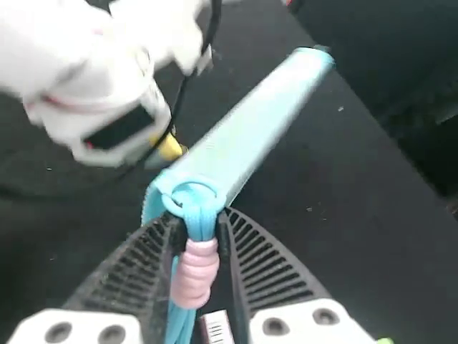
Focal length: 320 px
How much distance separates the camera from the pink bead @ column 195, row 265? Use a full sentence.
In camera coordinates, the pink bead @ column 195, row 265 has a depth of 12 centimetres.
